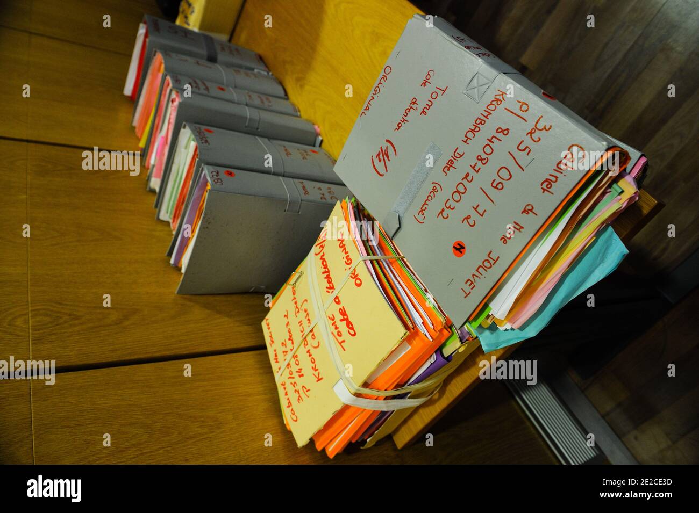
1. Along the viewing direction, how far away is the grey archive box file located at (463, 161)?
30.5 in.
